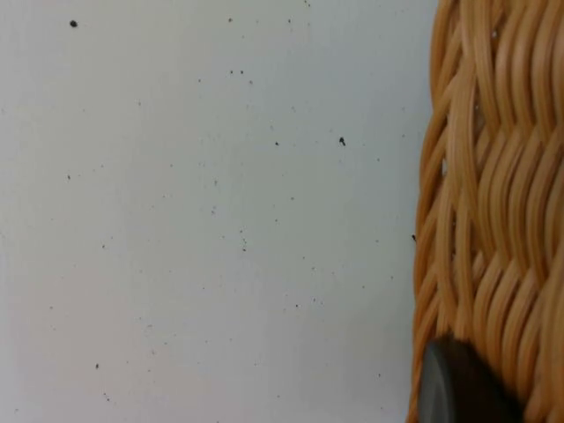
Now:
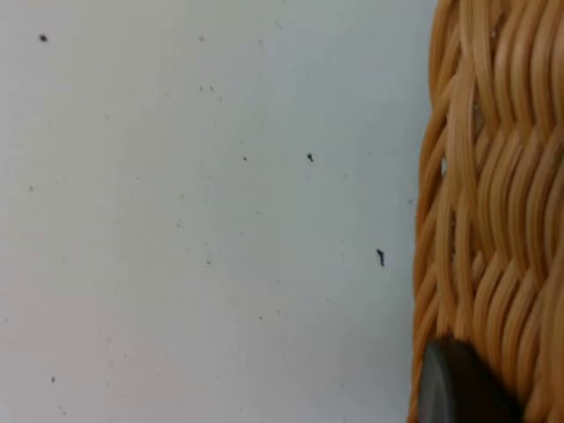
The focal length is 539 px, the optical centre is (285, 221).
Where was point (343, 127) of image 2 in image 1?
[374, 110]
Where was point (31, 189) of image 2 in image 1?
[63, 177]
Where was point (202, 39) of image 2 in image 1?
[230, 22]
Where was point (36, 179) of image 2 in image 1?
[68, 167]
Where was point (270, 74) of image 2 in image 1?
[300, 57]
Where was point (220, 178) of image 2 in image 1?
[250, 164]
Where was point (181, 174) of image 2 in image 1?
[210, 161]
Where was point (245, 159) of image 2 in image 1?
[277, 143]
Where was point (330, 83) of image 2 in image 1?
[361, 65]
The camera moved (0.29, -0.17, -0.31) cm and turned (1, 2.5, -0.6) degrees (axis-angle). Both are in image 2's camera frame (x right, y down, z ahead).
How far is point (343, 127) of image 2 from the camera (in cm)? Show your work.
Match in image 1: (374, 110)
Lens distortion: small
With the camera's turn undone = (374, 110) rotated by (-1, -2.5, 0.6) degrees = (351, 121)
Disparity in x = 351 - 343 = 8 px, too small to triangulate
Depth ~ 24.7 cm
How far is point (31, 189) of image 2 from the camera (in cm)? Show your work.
Match in image 1: (63, 177)
Lens distortion: small
With the camera's turn undone = (63, 177) rotated by (-1, -2.5, 0.6) degrees = (36, 183)
Disparity in y = 183 - 189 = -6 px, too small to triangulate
Depth ~ 18.9 cm
